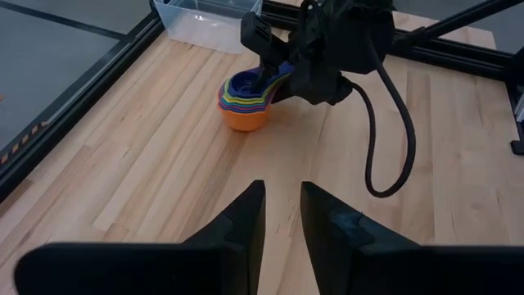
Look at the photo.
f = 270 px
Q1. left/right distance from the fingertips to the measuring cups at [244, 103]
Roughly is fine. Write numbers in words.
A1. four centimetres left

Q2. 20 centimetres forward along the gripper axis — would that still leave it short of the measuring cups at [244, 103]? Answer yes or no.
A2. yes

